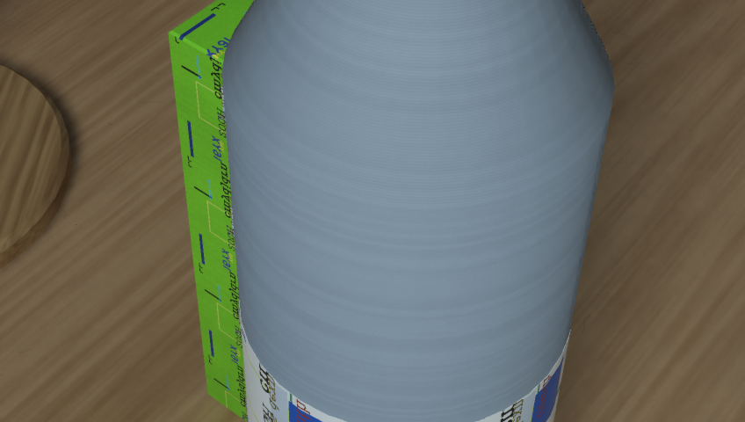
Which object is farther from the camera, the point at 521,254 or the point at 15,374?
the point at 15,374

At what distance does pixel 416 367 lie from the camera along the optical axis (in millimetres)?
323

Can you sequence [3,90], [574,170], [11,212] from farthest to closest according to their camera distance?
1. [3,90]
2. [11,212]
3. [574,170]

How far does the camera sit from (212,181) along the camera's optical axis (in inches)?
17.51

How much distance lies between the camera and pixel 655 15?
709mm

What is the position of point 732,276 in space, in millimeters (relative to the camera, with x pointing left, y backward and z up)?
(-150, -586, -27)

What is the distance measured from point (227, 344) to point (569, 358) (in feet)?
0.46

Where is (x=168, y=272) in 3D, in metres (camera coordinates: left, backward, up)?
(0.085, -0.582, -0.026)

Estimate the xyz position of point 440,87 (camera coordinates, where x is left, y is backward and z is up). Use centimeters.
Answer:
(-1.3, -27.8, 2.4)

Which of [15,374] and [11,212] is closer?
[15,374]

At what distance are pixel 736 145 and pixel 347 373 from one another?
1.195 feet

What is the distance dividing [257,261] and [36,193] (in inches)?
11.52

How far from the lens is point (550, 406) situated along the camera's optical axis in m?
0.37

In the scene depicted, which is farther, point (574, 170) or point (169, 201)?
point (169, 201)

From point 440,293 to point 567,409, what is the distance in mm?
247

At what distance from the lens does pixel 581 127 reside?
296mm

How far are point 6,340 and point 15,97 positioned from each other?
131 mm

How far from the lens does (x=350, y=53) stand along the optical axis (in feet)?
0.92

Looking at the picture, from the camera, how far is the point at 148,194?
2.013ft

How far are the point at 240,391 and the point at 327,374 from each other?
19.2cm

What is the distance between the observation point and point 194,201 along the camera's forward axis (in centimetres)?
46.0

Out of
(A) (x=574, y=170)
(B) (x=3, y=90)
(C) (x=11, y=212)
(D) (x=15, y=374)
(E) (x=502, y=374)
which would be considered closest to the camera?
(A) (x=574, y=170)

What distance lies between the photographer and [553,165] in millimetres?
292
